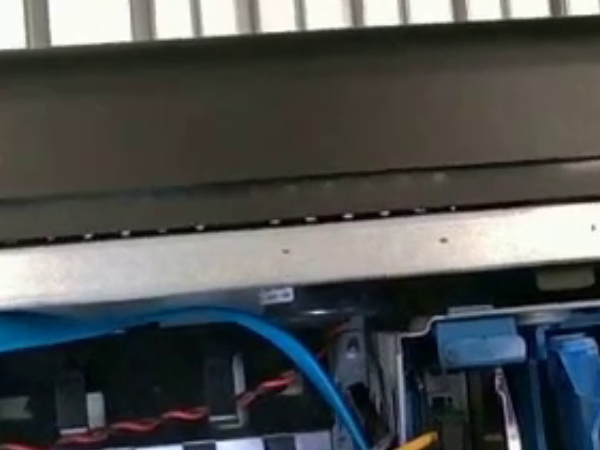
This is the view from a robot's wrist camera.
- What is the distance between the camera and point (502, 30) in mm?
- ~160 millimeters
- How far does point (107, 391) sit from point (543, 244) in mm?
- ~119 millimeters
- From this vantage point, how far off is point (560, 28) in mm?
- ~160 millimeters
